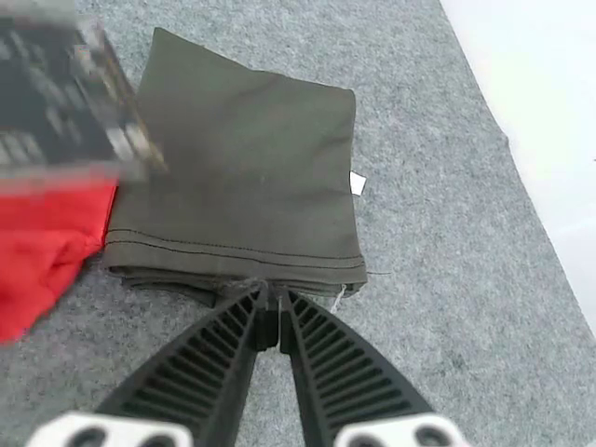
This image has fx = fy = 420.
Let me know the depth of the surface at (517, 401). [inches] Number only.
Answer: 13.3
Along the viewing direction, how far away is the surface at (197, 80) in inches? Number only.
Answer: 10.8
I'm trying to tell which is farther from the camera, the olive shirt at (247, 178) or the surface at (499, 353).
Answer: surface at (499, 353)
